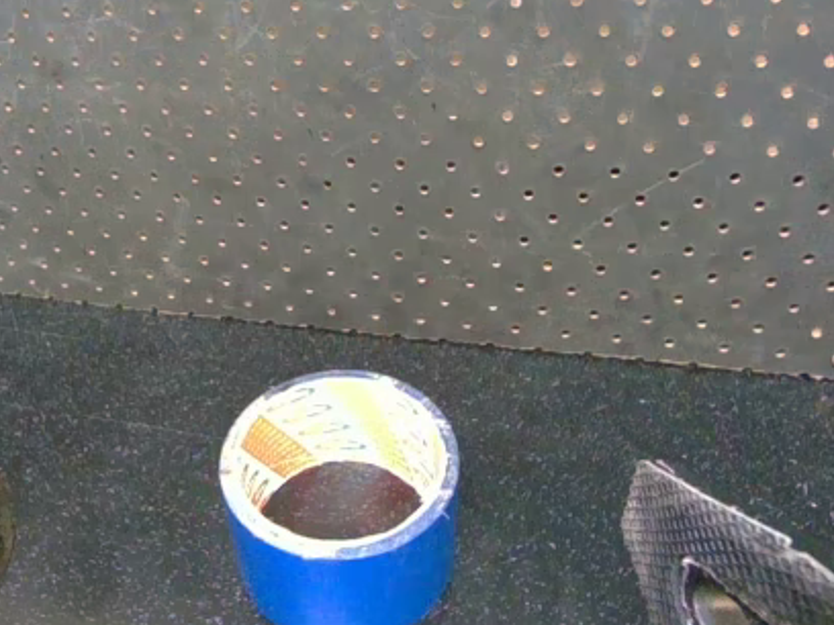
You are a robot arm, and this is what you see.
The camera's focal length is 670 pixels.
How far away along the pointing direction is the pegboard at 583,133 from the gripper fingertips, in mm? 239mm or so.
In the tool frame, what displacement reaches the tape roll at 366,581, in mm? It's 14mm to the right, 120mm down and 71mm forward in the gripper's frame.
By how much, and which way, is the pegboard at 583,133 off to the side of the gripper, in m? About 0.12m to the right, I think.
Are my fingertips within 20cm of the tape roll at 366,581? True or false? true
